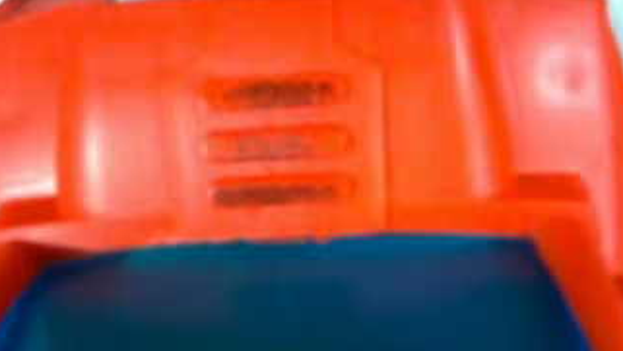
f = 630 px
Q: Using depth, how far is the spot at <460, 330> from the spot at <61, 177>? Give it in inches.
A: About 2.2 in.
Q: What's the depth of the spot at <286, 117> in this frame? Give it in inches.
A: I'd estimate 3.2 in.
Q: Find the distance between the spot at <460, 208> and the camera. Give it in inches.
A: I'd estimate 3.1 in.
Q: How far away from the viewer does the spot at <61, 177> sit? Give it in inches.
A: The camera is 3.3 in from the spot at <61, 177>.
